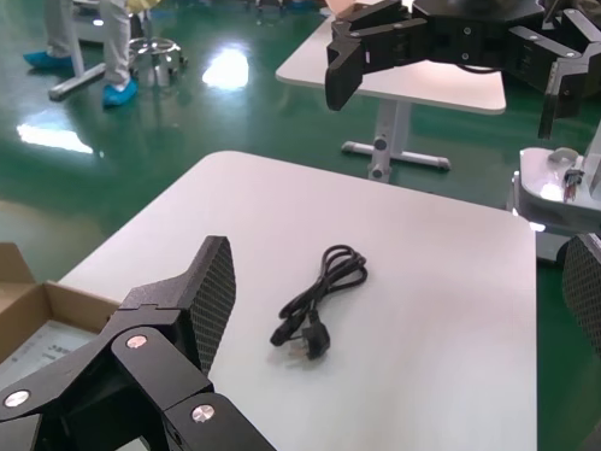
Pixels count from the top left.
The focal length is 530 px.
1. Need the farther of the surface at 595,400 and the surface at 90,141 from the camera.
The surface at 90,141
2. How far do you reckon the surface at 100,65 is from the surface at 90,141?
Approximately 0.94 meters
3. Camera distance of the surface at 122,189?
Approximately 2.34 meters
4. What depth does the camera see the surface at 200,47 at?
Approximately 3.98 meters
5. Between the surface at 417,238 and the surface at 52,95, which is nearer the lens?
The surface at 417,238
